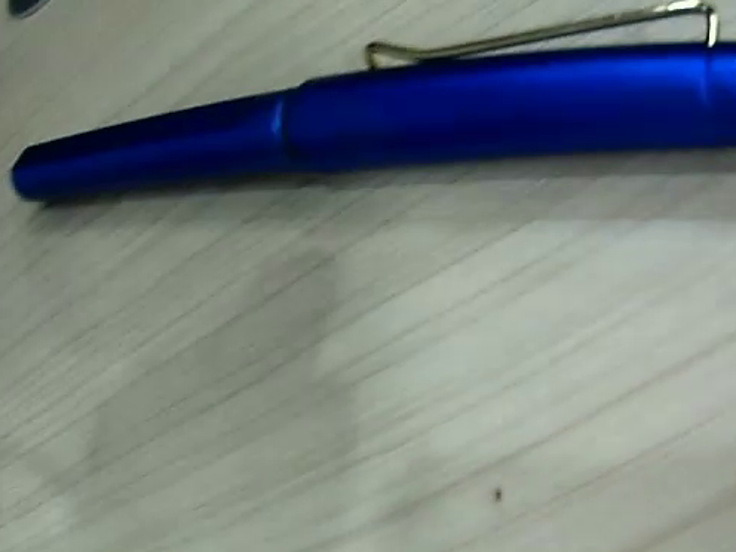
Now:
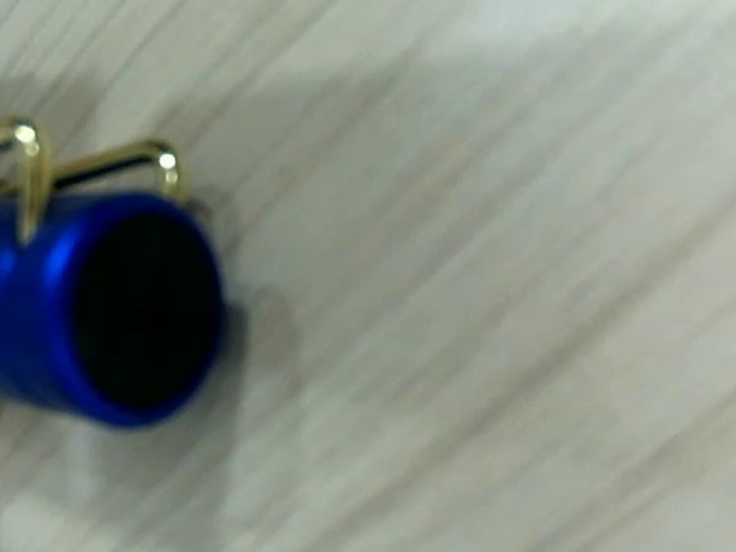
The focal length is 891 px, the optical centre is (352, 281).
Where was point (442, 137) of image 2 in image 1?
out of view
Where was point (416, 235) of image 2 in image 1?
out of view
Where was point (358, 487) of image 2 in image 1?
out of view
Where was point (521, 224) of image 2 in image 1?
out of view
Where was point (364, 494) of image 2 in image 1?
out of view
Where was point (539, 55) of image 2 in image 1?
out of view
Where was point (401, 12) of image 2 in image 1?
out of view
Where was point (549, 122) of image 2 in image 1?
out of view
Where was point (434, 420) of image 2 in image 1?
out of view
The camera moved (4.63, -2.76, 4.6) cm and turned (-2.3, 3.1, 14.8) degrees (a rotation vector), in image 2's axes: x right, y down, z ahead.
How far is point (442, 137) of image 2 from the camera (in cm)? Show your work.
Same point in image 1: out of view, so can't triangulate
Depth ≈ 4.3 cm
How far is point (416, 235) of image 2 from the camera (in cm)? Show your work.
Same point in image 1: out of view, so can't triangulate
Depth ≈ 4.3 cm
